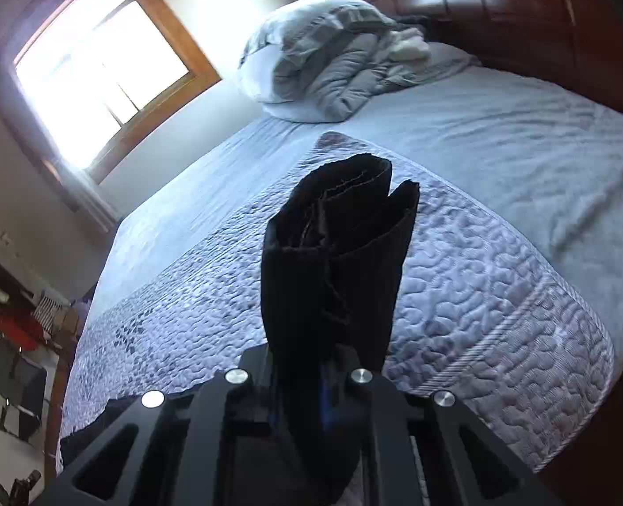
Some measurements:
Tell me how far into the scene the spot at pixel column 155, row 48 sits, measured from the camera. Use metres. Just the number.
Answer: 1.37
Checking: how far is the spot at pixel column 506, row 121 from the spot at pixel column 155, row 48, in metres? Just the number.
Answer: 2.26
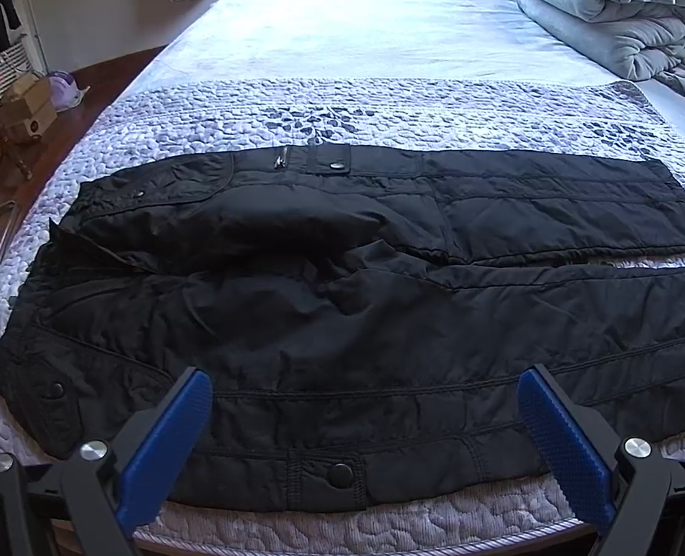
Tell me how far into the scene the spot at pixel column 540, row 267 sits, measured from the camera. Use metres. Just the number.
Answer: 0.37
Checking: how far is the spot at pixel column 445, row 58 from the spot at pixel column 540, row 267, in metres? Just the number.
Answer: 0.68
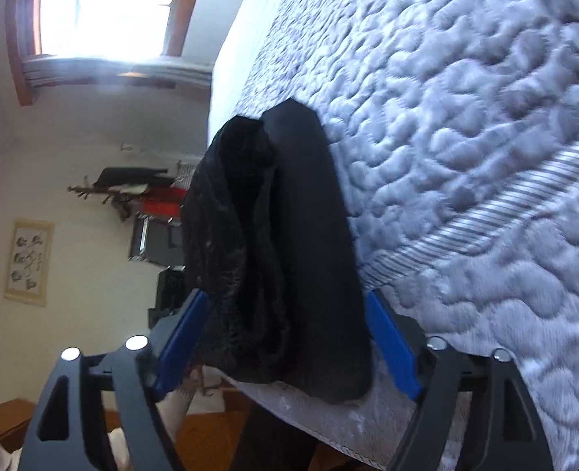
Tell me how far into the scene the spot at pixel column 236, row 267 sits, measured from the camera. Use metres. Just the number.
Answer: 0.16
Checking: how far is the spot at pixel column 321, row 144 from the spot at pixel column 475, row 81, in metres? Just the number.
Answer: 0.12
